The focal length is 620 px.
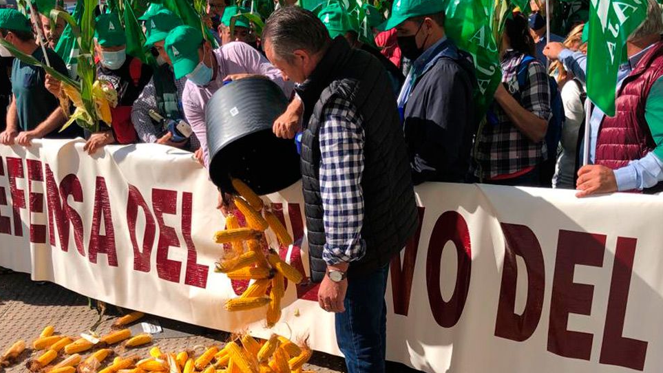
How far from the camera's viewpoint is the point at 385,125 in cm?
242

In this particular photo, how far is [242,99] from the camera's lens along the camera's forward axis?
2889 millimetres

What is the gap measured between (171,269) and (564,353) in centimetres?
240

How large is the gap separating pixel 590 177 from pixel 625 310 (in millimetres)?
611

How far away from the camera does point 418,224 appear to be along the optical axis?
9.31ft

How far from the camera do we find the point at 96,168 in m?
4.20

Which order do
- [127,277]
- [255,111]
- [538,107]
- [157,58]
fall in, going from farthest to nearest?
[157,58] > [127,277] > [538,107] > [255,111]

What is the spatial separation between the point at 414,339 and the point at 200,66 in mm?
2079

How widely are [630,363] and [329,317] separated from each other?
1.54 metres

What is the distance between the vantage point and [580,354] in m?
2.92

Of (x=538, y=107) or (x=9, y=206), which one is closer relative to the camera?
(x=538, y=107)

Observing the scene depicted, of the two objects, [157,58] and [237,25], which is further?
[237,25]

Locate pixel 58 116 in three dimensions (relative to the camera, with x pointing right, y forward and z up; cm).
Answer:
(-212, 471, 54)

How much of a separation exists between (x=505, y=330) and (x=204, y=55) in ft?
7.86

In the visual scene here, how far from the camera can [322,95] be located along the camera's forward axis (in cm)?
231

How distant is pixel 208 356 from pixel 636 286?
7.58 feet

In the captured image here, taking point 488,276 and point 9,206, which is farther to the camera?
point 9,206

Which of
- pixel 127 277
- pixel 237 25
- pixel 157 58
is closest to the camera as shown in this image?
pixel 127 277

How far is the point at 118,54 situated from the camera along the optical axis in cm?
465

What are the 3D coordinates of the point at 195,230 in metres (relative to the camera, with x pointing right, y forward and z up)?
(-0.85, 3.84, -0.28)

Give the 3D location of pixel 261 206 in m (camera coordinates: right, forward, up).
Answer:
(-0.36, 3.18, -0.10)

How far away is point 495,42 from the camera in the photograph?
335cm

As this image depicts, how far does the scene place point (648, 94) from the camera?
9.71 ft
